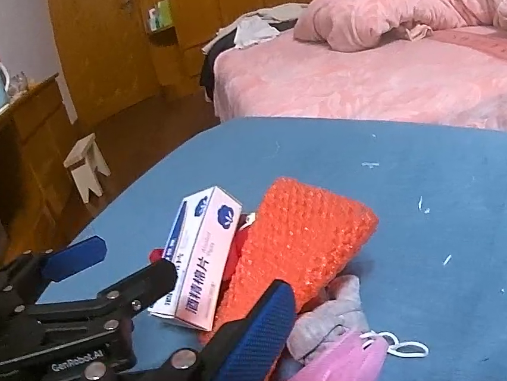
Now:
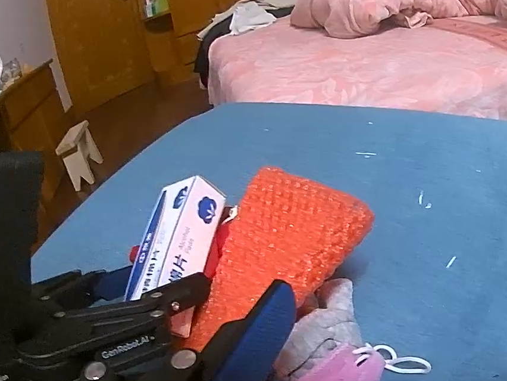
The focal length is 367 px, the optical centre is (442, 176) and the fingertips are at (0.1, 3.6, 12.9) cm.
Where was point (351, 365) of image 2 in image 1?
[358, 348]
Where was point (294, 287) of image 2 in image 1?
[308, 282]
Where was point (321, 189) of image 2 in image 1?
[332, 196]
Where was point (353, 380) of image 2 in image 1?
[360, 362]
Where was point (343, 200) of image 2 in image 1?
[352, 205]
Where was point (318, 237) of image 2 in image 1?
[331, 237]
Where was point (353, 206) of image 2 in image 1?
[360, 210]
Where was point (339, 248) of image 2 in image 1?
[349, 246]
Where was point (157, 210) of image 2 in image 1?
[179, 218]
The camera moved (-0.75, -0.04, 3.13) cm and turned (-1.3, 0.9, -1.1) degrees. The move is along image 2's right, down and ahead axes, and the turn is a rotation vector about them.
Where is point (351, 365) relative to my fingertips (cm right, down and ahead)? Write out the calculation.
In image 1: (358, 348)
Lens distortion: too large to triangulate
Depth: about 16.1 cm
Right of the camera: about -4.5 cm
Down from the camera: about 9.3 cm
Offset = (right, down, depth) - fingertips = (-4.5, 9.3, 16.1) - (0.1, 3.6, 12.9) = (-4.6, 5.7, 3.2) cm
Between the fingers? no
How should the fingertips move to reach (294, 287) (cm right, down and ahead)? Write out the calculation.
In image 1: (308, 282)
Lens distortion: too large to triangulate
Depth: about 16.2 cm
Right of the camera: about -7.2 cm
Down from the camera: about 5.4 cm
Offset = (right, down, depth) - fingertips = (-7.2, 5.4, 16.2) - (0.1, 3.6, 12.9) = (-7.3, 1.8, 3.3) cm
Between the fingers? no
